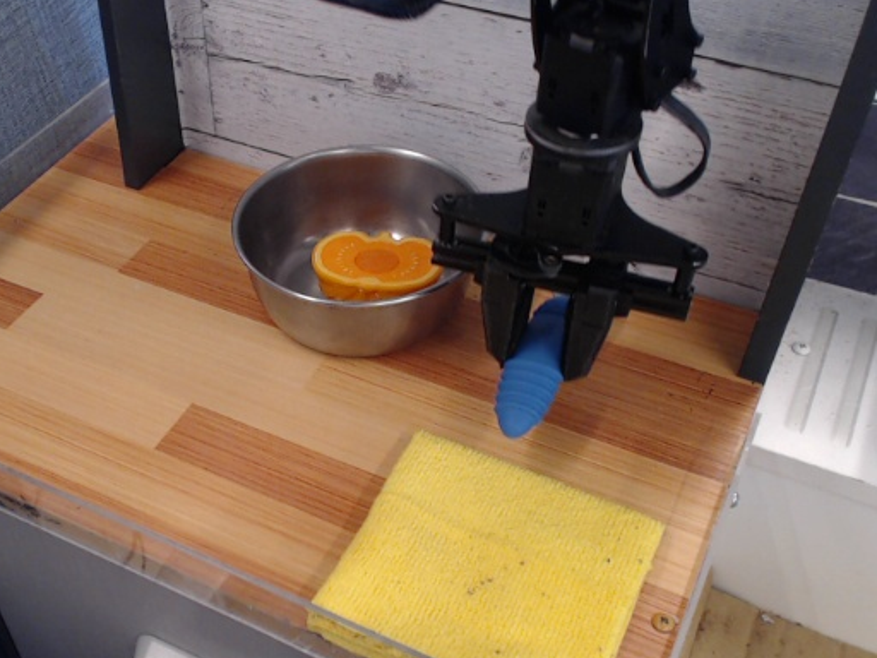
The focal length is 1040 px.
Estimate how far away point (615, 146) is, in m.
0.351
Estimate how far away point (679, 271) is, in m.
0.385
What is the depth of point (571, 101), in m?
0.348
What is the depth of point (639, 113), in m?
0.362
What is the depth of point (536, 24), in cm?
34.5
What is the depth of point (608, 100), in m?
0.339
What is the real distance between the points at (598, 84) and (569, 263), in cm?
8.6
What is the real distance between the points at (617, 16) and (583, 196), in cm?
6.1
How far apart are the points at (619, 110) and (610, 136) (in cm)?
0.9
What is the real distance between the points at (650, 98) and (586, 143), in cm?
2.5
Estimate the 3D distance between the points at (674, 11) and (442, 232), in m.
0.124
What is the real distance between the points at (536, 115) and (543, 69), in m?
0.018
